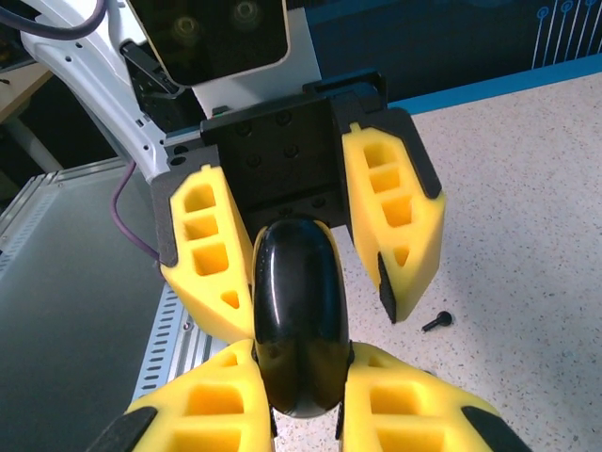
Q1. Is the spot at pixel (527, 168) farther from the camera than the spot at pixel (37, 433), or is it the other way around?
A1. the spot at pixel (527, 168)

Q2. Tell me how far it is between the spot at pixel (88, 347) and the spot at pixel (527, 168).
A2. about 64.2 cm

Q3. For this photo, is the spot at pixel (544, 356) or the spot at pixel (88, 347) closer to the camera?
A3. the spot at pixel (544, 356)

Q4. What's the distance between the spot at pixel (37, 433) and the spot at pixel (544, 356)?
A4. about 54.7 cm

Q5. please estimate depth for the spot at pixel (45, 48)
A5. about 34.3 cm

Q6. Camera-to-spot at pixel (124, 133) range?
A6. about 38.6 cm

